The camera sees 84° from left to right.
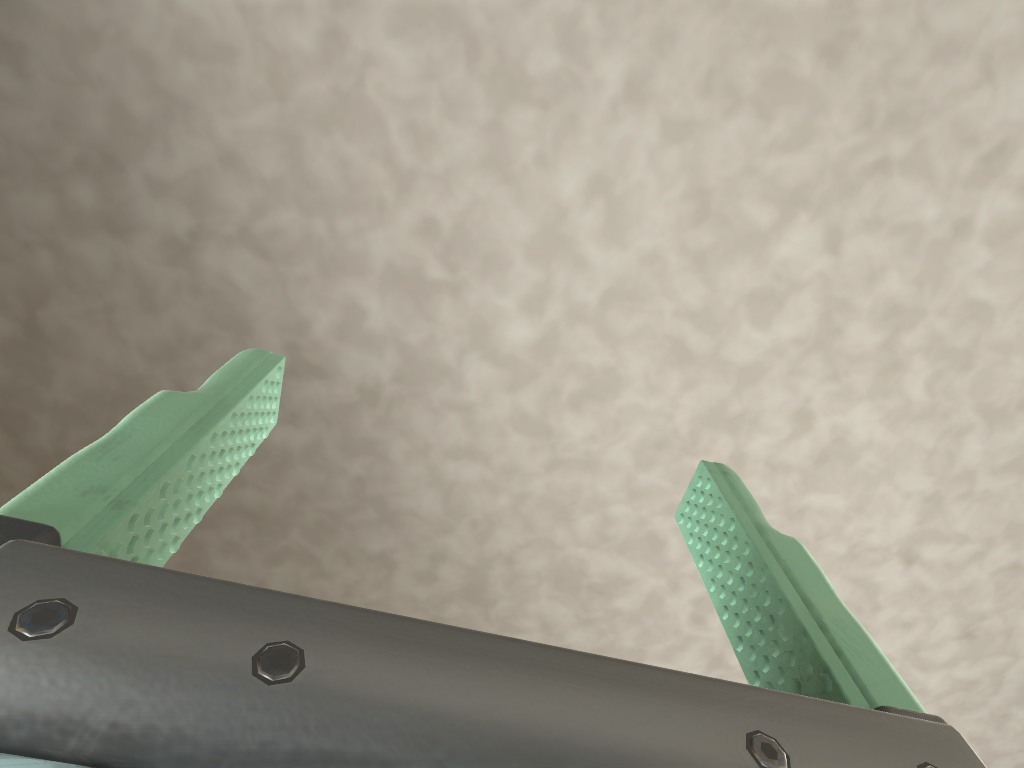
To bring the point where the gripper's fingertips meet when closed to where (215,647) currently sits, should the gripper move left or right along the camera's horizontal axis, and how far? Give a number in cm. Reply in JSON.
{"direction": "left", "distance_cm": 2.2}

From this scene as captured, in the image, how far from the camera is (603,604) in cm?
89.7

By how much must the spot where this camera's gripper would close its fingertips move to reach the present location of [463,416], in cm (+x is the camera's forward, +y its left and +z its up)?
(61.3, 6.0, -2.8)

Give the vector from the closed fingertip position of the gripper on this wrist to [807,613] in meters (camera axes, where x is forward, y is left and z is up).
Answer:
(-0.047, -0.060, -0.027)

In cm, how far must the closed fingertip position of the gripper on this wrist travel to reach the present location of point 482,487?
67.2

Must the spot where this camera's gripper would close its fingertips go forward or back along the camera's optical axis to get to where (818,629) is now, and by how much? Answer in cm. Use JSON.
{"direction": "back", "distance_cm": 5.0}

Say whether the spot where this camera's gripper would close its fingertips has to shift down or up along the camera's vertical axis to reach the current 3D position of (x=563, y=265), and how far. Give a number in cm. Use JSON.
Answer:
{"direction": "up", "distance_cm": 15.8}

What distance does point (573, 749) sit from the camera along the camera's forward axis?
54mm

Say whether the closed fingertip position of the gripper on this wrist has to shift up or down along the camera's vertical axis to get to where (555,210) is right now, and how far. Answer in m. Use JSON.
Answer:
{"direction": "up", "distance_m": 0.217}

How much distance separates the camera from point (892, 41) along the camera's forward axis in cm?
59.9

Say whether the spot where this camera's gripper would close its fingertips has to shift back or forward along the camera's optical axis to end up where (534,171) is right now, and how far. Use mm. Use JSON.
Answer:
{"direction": "forward", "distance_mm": 493}

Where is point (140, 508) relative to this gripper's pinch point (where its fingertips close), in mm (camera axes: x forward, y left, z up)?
(-67, 51, -3)

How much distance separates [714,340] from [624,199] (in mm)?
215

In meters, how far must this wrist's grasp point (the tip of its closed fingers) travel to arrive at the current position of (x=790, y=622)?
0.079

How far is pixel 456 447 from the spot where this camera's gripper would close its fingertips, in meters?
0.640

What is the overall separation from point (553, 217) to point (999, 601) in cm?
93.6

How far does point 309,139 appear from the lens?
62.9cm

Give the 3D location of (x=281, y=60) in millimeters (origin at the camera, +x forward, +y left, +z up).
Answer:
(599, 242, 340)

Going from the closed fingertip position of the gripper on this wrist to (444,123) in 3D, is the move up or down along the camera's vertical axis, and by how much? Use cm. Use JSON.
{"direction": "up", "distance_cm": 30.1}

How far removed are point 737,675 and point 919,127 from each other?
847mm
